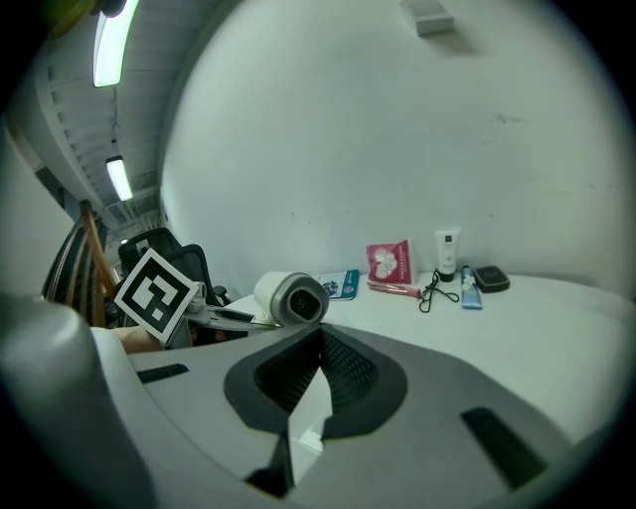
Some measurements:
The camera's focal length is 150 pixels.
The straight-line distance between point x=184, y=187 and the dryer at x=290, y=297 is 153 centimeters.
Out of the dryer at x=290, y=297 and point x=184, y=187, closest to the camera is the dryer at x=290, y=297.
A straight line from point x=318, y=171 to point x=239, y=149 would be 37 centimeters long.
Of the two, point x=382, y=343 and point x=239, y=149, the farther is point x=239, y=149.
